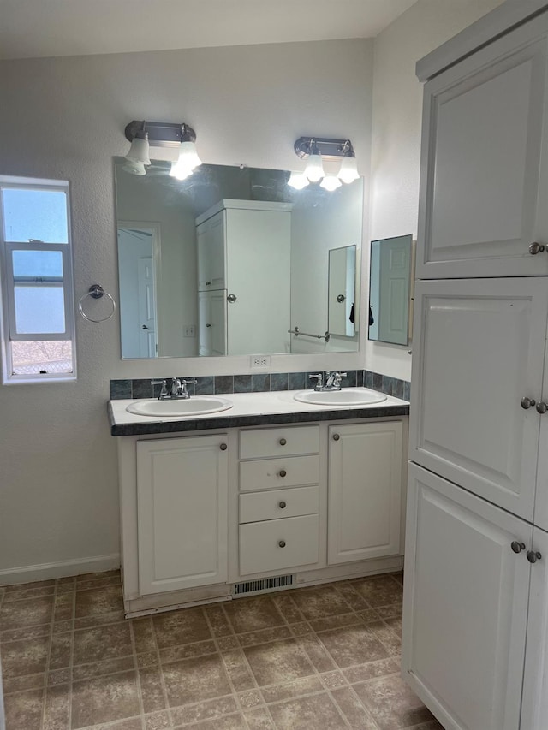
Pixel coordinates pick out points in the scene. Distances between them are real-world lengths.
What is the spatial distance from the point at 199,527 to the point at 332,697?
33.3 inches

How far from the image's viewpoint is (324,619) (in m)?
2.36

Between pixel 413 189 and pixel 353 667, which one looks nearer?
pixel 353 667

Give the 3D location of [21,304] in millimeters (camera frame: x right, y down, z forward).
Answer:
(-1218, -294, 2646)

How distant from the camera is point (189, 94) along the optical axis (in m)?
2.65

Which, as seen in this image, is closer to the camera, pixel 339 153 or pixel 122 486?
pixel 122 486

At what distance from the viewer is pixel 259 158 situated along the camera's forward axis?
2.82 m

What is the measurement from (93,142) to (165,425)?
4.53ft

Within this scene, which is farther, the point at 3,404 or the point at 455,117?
the point at 3,404

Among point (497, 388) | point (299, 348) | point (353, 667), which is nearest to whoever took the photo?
point (497, 388)

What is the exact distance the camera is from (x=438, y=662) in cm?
160

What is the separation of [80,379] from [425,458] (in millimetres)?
1733

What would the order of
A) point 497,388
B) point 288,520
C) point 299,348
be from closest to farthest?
point 497,388, point 288,520, point 299,348

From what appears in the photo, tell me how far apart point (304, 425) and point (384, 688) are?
106 centimetres

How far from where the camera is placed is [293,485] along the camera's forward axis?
251 cm

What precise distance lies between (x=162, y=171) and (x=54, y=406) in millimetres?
1249

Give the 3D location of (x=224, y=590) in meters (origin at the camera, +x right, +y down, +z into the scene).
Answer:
(-0.22, 1.03, 2.49)

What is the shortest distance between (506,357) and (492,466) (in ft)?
0.92

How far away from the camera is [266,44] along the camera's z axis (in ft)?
8.92

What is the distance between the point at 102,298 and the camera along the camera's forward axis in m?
2.64

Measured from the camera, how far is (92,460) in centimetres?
273

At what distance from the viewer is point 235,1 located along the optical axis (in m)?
2.21

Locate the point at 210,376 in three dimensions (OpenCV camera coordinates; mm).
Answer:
(-332, 58, 2854)
